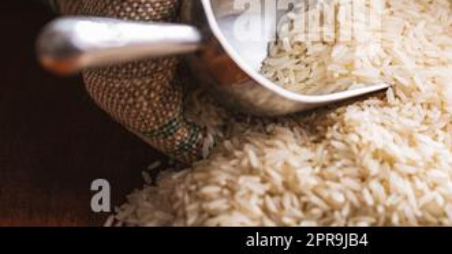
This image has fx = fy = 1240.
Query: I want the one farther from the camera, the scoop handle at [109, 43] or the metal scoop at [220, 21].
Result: the metal scoop
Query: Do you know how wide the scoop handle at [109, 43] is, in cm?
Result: about 1.4cm
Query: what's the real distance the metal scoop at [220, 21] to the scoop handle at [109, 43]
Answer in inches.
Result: about 3.3in
